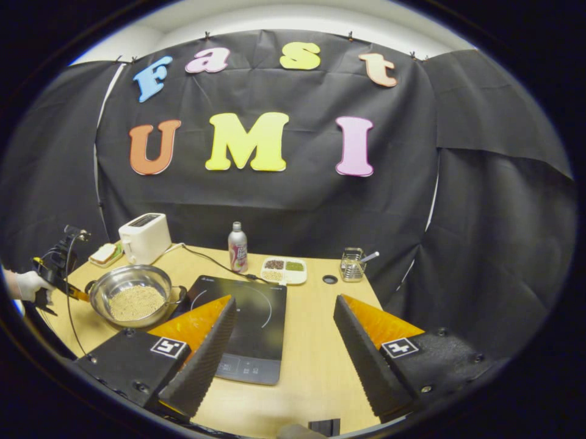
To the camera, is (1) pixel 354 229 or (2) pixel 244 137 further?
(1) pixel 354 229

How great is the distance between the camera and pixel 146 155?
0.69 meters

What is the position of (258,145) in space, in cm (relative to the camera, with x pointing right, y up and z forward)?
(-13.8, 34.7, 74.6)

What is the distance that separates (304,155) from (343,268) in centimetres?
51.0

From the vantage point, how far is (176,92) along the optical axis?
622 millimetres

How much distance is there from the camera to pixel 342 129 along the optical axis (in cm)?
71.5

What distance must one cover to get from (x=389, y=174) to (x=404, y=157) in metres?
0.12

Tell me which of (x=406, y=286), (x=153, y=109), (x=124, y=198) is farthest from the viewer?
(x=406, y=286)

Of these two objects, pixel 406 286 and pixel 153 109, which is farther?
pixel 406 286

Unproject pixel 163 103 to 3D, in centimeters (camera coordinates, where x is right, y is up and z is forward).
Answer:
(-61.9, 65.5, 62.5)

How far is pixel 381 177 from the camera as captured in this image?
76.1 centimetres

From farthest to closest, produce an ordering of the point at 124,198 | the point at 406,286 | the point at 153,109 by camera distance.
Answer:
the point at 406,286 > the point at 124,198 > the point at 153,109

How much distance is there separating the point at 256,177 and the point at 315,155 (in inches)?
10.39

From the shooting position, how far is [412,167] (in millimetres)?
739

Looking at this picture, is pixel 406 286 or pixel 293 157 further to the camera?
pixel 406 286

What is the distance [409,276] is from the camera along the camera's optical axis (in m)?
0.87

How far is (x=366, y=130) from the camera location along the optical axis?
27.79 inches

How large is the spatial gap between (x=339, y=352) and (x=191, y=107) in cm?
114.0

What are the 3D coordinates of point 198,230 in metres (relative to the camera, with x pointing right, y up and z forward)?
(-0.444, -0.056, 0.851)

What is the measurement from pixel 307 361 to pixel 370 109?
1.01 meters

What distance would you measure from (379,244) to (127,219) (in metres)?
1.30

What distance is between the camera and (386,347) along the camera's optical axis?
62 mm

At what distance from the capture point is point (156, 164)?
0.72 meters
